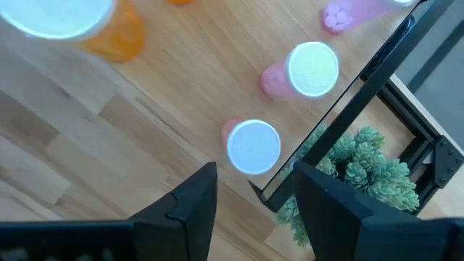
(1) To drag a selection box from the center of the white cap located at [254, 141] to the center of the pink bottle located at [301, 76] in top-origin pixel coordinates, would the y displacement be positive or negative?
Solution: negative
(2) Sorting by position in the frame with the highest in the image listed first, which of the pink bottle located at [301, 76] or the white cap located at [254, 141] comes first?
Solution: the pink bottle
